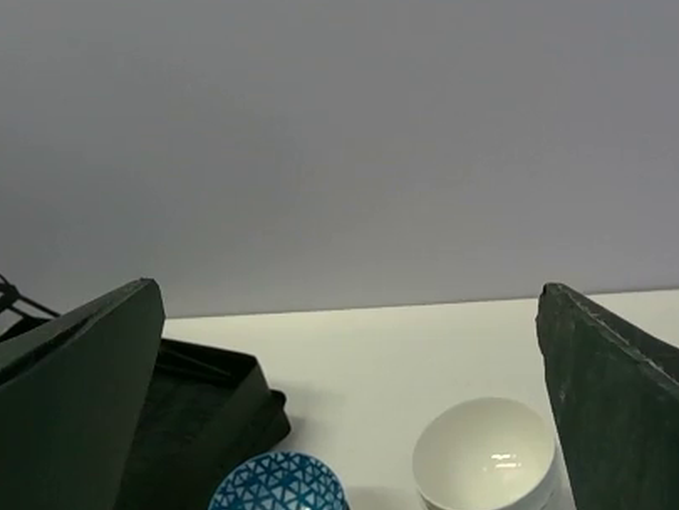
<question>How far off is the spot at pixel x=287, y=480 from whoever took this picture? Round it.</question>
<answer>61 cm.</answer>
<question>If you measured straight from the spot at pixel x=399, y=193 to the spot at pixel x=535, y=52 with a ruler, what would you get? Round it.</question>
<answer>23 cm.</answer>
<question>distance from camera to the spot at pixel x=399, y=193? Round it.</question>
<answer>81 cm.</answer>
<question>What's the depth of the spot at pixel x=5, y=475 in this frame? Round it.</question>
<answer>9 cm.</answer>
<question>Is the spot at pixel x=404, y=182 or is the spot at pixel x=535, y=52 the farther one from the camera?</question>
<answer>The spot at pixel x=404, y=182.</answer>
